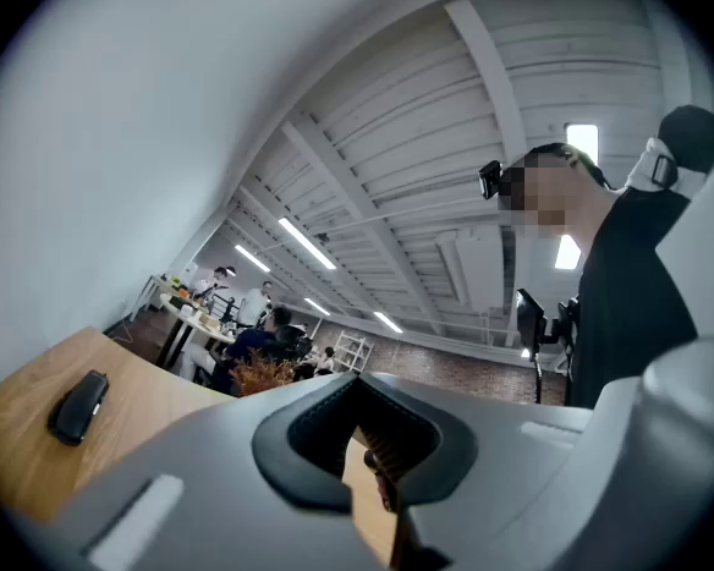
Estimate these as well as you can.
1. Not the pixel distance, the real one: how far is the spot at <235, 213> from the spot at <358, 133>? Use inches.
approx 152.9 in
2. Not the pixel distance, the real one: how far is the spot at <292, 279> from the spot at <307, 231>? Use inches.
approx 99.4 in
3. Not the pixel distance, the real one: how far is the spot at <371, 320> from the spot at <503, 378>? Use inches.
approx 166.3 in
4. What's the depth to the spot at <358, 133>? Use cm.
That's 162.3 cm.
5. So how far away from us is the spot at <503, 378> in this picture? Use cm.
Depth: 387.7 cm.
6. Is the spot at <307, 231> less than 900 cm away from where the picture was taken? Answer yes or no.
yes
